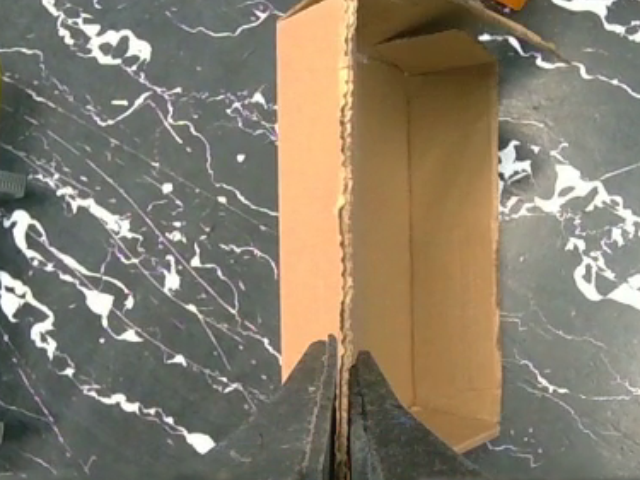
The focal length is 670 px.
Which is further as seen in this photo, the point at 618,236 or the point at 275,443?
the point at 618,236

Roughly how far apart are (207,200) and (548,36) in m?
0.21

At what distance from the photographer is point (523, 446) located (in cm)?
33.8

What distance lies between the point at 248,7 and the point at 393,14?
162 millimetres

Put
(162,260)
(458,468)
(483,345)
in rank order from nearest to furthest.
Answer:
(458,468)
(483,345)
(162,260)

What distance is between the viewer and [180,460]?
381 mm

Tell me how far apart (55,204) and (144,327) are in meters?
0.10

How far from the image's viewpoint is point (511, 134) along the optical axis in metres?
0.36

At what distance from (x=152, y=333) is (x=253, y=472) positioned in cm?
33.2

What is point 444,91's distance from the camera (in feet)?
1.10

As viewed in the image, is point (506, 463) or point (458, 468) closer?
point (458, 468)

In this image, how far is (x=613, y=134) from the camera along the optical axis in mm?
352

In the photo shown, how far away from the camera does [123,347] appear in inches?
15.75

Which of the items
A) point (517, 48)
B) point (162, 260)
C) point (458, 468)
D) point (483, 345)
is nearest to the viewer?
point (458, 468)

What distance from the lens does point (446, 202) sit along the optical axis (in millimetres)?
338

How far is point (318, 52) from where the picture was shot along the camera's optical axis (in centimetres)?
24.8

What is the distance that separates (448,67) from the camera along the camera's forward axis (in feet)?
1.09

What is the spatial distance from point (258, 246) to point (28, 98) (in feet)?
0.61

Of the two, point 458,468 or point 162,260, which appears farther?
point 162,260

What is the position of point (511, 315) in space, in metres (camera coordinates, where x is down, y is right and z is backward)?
(0.040, 0.102, -0.350)

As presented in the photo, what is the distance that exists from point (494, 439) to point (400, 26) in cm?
21.1

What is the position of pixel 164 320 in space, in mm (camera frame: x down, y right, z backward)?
(48, -91, -396)

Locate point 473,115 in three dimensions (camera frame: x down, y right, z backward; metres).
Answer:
(-0.062, 0.076, -0.333)
